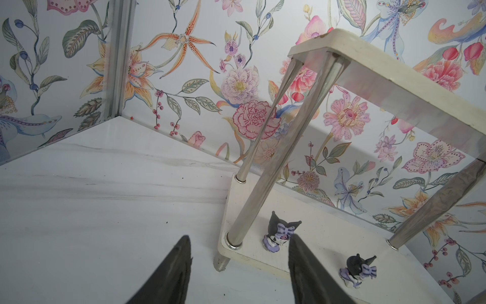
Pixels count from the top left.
What two moves in the plane at right angles to the fingers would put the TCP in line with the figurine located at (358, 268)?
Just 0.200 metres to the right and 0.209 metres down.
how much to nudge the hand left or right for the chrome leg located at (335, 64)
About 0.093 metres to the right.
What distance along the pointing axis separates the jaws from the chrome leg located at (335, 64)?
Around 0.116 metres forward.
